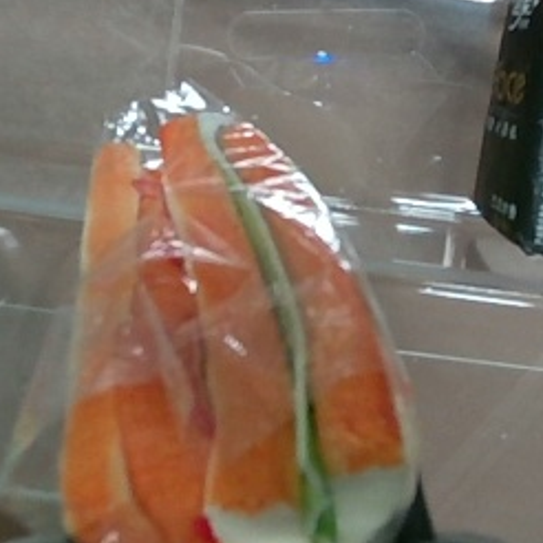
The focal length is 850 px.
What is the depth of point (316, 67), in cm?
34.8
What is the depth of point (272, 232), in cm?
14.1
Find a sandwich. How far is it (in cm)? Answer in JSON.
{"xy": [230, 369], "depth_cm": 12.9}
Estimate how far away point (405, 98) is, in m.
0.349
